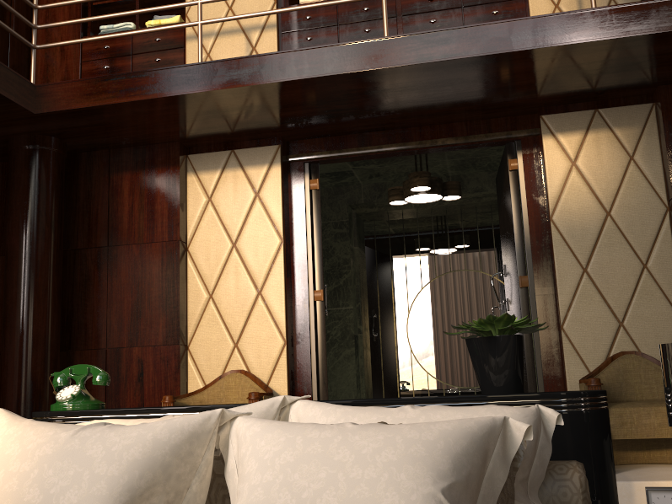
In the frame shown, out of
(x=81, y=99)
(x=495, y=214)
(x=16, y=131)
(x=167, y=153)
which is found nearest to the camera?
(x=81, y=99)

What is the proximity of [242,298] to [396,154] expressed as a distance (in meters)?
1.25

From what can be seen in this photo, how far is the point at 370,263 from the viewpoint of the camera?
6.18 m

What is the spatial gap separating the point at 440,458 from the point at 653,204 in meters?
3.23

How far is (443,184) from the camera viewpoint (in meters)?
5.15

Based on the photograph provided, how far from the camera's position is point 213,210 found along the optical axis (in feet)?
14.6

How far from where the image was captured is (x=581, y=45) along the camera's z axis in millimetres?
3458

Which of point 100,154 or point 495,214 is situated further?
point 495,214

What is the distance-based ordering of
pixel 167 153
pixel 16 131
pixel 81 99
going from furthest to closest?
1. pixel 167 153
2. pixel 16 131
3. pixel 81 99

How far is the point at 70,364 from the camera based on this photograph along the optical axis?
4.37 meters

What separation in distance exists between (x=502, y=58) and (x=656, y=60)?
78 centimetres

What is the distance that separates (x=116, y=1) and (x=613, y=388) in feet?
12.9

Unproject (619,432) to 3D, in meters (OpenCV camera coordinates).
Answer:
(1.27, 0.81, 3.38)

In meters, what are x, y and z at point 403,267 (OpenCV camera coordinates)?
(0.55, 0.13, 6.12)

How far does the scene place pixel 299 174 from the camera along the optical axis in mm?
4530

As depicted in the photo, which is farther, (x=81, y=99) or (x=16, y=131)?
(x=16, y=131)

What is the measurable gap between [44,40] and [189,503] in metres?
4.46

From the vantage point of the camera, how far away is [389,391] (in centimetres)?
597

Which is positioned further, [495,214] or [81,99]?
[495,214]

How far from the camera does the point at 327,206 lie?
6.00 metres

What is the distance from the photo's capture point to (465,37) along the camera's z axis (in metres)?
3.55

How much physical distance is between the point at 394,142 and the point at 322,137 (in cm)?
44

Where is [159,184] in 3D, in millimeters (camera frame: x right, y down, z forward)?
(-1056, -402, 4461)
